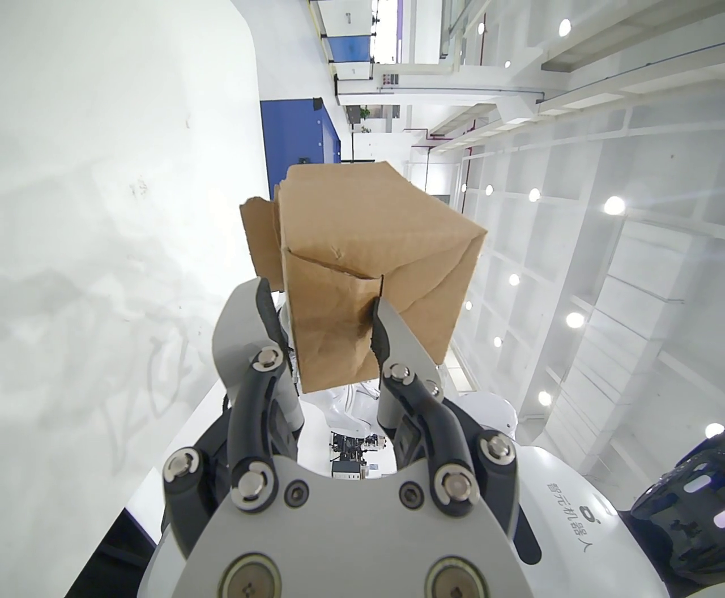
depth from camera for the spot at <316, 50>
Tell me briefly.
About 399 cm.
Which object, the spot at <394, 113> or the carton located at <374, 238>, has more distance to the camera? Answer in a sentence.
That would be the spot at <394, 113>.
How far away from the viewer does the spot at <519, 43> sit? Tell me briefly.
About 416 cm.
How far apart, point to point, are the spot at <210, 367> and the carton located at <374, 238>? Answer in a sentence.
I'd say 39 cm.
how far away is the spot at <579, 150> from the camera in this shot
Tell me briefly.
Depth: 360 cm.
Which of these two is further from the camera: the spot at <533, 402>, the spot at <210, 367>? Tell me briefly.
The spot at <533, 402>, I'd say.
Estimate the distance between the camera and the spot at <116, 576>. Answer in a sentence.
I'd estimate 46 cm.
